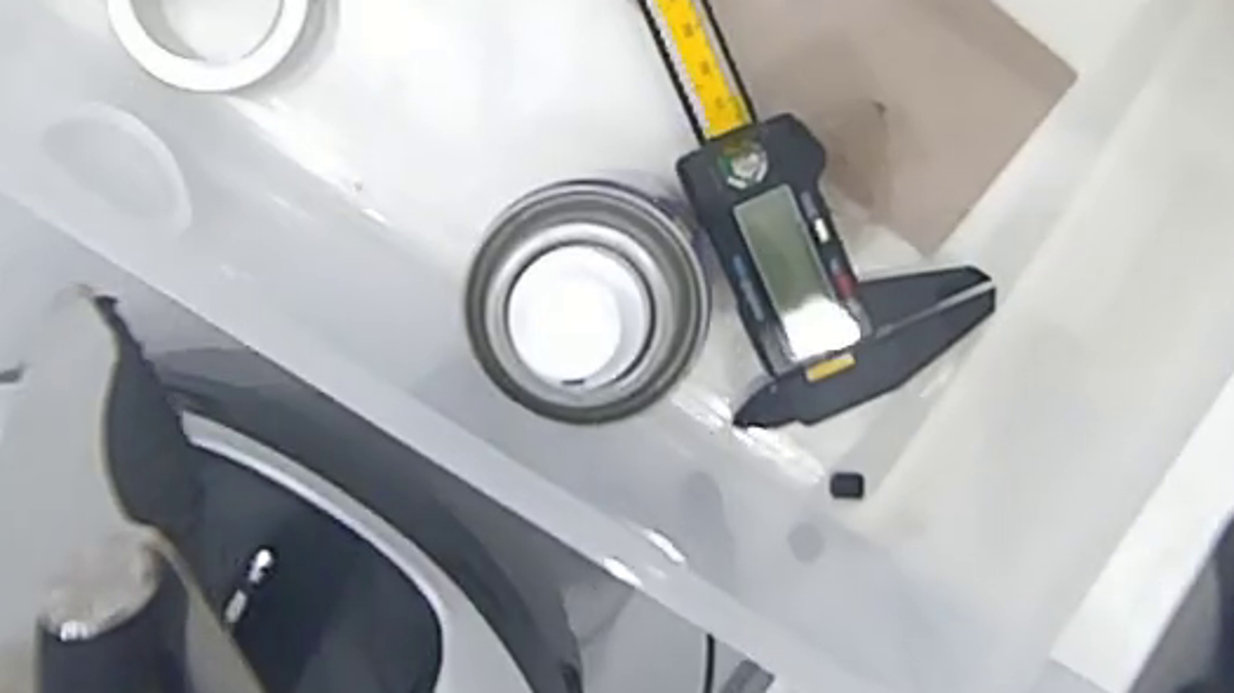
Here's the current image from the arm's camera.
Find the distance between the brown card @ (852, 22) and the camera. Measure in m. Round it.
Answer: I'd estimate 0.29 m.
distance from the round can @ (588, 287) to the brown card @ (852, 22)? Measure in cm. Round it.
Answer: approx 13 cm
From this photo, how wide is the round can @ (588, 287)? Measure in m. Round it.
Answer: Around 0.04 m, I'd say.
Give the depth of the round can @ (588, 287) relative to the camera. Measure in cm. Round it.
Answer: Close to 18 cm.
